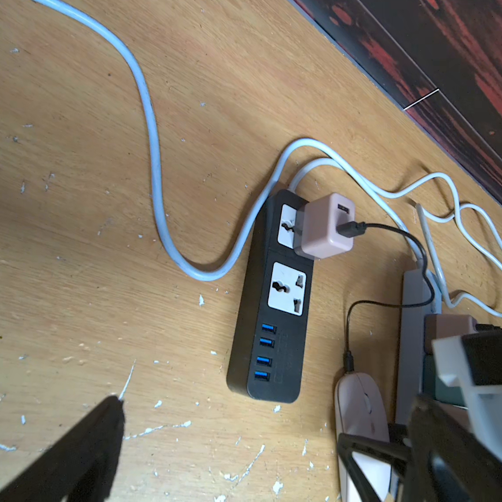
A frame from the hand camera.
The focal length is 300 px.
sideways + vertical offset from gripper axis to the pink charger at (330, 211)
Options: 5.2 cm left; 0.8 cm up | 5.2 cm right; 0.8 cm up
5.2 cm right; 0.8 cm up
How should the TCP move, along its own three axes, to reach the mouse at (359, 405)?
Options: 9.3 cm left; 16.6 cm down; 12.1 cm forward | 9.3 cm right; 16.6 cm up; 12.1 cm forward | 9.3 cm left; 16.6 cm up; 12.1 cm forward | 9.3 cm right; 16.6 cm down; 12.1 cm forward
9.3 cm right; 16.6 cm down; 12.1 cm forward
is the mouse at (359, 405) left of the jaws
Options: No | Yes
No
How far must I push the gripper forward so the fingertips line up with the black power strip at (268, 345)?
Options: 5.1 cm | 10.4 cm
10.4 cm
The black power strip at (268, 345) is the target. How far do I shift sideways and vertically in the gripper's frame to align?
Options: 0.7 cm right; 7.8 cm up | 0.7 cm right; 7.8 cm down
0.7 cm right; 7.8 cm down
